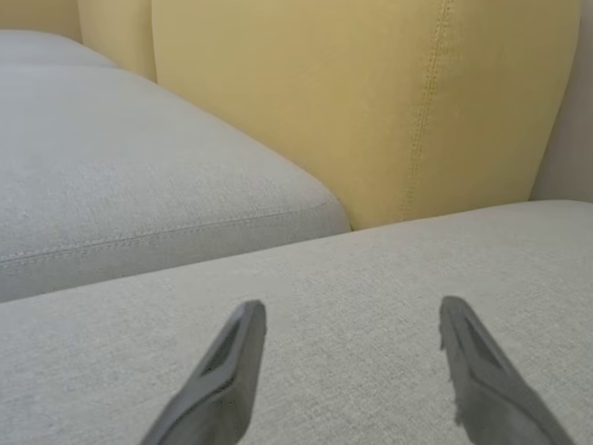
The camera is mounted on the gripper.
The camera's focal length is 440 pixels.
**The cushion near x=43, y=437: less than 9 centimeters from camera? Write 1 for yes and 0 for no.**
0

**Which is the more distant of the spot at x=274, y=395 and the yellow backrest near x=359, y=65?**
the yellow backrest near x=359, y=65

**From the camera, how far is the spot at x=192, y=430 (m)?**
approx. 0.071 meters

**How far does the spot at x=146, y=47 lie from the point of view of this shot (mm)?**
approx. 1487 millimeters

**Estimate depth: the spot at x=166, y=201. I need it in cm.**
approx. 50.1 centimeters

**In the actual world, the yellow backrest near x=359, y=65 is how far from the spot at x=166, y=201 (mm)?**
approx. 305 millimeters

